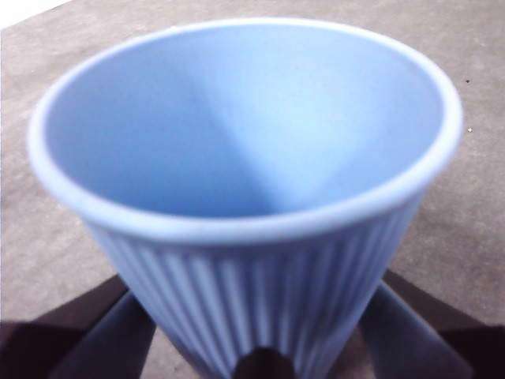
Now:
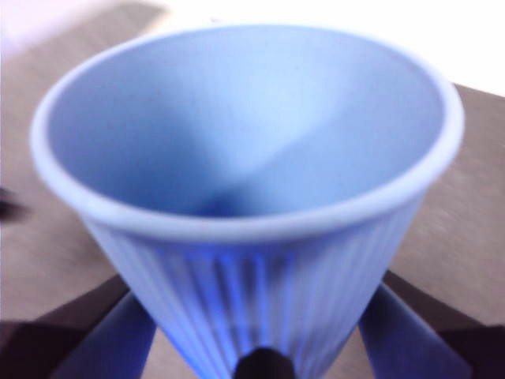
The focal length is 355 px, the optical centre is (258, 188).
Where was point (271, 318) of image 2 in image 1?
moved
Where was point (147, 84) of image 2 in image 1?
moved
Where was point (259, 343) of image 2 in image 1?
moved
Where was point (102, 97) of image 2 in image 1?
moved
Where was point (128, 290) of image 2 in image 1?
on the gripper
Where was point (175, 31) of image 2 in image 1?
moved
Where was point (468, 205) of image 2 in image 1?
out of view
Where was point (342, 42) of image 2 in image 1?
moved
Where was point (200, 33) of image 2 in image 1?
moved
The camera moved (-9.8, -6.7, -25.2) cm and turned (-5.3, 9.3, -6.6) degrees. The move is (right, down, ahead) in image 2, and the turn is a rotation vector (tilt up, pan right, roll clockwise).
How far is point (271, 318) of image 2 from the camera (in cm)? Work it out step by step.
Same point in image 1: it moved, so can't triangulate
Depth by eye ≈ 6.7 cm
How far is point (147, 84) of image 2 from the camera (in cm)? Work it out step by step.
Same point in image 1: it moved, so can't triangulate
Depth by eye ≈ 10.0 cm
